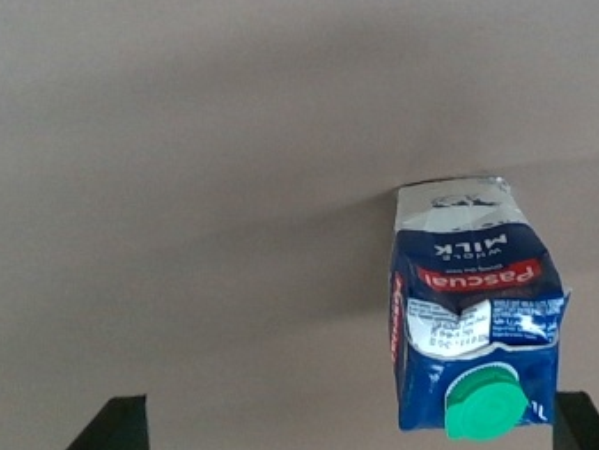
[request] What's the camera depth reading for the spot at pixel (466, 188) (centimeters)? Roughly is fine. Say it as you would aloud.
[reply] Forty-one centimetres.
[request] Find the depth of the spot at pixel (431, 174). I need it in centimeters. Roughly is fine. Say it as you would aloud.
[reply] Forty-five centimetres.
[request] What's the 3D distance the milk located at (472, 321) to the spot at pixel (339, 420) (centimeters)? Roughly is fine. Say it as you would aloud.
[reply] Twenty-nine centimetres.
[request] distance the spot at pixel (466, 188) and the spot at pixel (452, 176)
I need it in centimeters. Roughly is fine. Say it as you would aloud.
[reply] Four centimetres.
